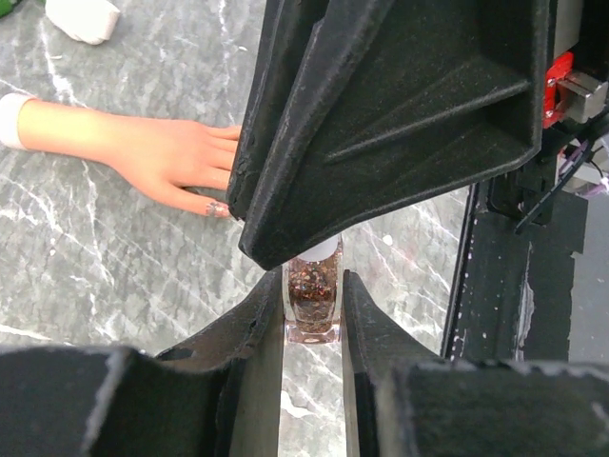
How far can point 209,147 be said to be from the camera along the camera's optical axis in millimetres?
389

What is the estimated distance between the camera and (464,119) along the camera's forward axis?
10.4cm

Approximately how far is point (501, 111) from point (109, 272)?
0.360 metres

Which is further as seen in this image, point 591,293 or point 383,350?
point 591,293

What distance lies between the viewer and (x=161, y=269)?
37.9 centimetres

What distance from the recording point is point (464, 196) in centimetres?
42.5

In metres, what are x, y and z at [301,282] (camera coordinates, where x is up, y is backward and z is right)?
(-0.017, -0.132, -0.001)

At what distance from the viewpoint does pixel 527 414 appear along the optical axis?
0.099 ft

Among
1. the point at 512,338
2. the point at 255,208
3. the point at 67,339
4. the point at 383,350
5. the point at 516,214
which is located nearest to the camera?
the point at 383,350

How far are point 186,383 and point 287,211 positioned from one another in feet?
0.197

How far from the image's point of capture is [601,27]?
0.083m

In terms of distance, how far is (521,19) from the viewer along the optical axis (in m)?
0.077

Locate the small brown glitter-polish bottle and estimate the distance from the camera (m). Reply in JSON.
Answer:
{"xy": [312, 312], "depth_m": 0.136}

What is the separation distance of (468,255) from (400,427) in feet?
1.329

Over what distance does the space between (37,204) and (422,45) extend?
1.325 ft

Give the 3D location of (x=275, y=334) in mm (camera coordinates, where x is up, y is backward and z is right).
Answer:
(-26, -102, -7)

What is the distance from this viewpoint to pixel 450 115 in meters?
0.091

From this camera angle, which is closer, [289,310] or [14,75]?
[289,310]
